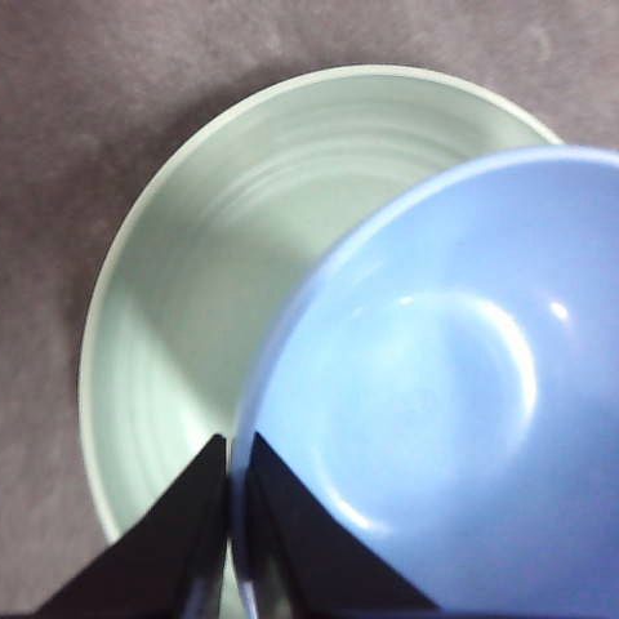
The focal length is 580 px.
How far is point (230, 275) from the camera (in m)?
0.196
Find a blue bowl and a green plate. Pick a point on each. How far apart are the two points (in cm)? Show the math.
Blue bowl: at (444, 383), depth ≈ 16.8 cm
Green plate: at (255, 196), depth ≈ 19.4 cm
Offset across the image ≈ 7.9 cm
Depth offset = 19.4 − 16.8 = 2.6 cm
Distance = √(offset across the image² + depth offset²) = √(7.9² + 2.6²) = 8.3 cm
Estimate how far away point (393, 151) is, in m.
0.202
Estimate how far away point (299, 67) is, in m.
0.204
